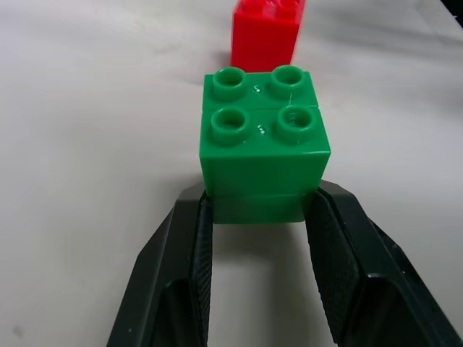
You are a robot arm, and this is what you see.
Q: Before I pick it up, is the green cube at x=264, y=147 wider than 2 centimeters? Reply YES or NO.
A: YES
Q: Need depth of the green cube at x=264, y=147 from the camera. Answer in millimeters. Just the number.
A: 76
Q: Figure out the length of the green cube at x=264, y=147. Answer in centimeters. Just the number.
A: 5.0
